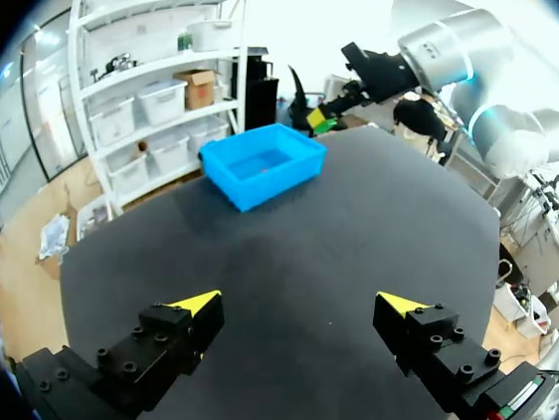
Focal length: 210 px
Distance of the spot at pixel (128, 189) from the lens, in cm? Close to 122.9cm.
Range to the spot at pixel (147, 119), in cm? Somewhere near 106.0cm.
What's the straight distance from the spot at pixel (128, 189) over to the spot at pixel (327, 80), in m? Looks like 2.617m.
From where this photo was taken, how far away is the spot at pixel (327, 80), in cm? I'd estimate 239.3cm.
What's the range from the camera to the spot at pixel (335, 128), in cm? The spot at pixel (335, 128) sits about 154.5cm away.
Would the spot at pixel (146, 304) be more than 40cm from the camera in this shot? No.
